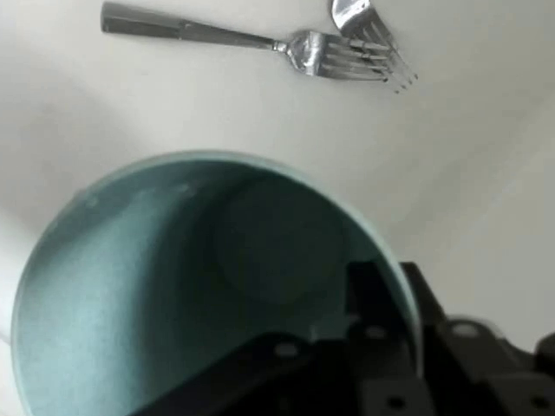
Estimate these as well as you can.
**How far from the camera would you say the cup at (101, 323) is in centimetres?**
17.4 cm

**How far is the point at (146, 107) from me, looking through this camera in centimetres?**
42.3 cm

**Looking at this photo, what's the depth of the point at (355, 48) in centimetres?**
42.4 cm

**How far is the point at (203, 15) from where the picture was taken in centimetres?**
41.7 cm

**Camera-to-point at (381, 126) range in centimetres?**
43.2 cm

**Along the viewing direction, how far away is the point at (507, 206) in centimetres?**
42.7 cm

